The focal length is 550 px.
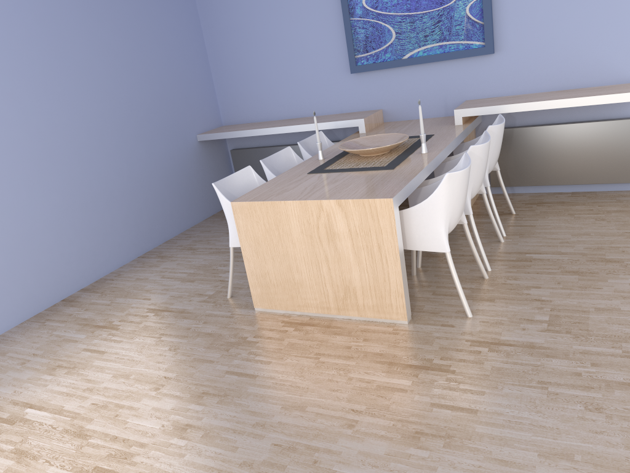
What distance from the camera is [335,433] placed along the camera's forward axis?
88.1 inches

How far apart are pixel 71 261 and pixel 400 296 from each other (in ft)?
8.82

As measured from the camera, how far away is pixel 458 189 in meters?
2.83

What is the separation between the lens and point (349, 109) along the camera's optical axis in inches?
203

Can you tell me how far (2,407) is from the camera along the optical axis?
2.85m

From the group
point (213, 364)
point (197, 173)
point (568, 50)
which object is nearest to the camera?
point (213, 364)

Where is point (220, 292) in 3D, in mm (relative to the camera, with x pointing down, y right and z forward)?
(388, -658, 3799)

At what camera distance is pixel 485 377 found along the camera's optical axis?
7.95ft

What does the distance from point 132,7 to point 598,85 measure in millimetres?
3894

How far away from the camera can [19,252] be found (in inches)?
152

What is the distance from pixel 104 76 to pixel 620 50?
13.2 ft

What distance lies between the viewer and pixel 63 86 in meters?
4.15

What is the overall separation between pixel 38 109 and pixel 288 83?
2306 millimetres

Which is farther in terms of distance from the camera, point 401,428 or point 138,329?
point 138,329

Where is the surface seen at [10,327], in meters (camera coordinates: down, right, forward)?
(0.64, -2.12, 3.80)

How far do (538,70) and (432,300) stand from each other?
7.62 feet

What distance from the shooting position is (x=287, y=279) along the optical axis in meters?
3.23

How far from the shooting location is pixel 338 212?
2.90 metres

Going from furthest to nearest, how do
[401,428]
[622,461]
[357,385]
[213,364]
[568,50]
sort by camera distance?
[568,50] > [213,364] > [357,385] > [401,428] > [622,461]

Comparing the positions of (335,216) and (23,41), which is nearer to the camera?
(335,216)

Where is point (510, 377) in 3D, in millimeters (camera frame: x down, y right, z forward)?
(619, 856, 2392)

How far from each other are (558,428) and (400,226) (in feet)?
3.92

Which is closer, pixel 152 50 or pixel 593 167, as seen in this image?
pixel 593 167
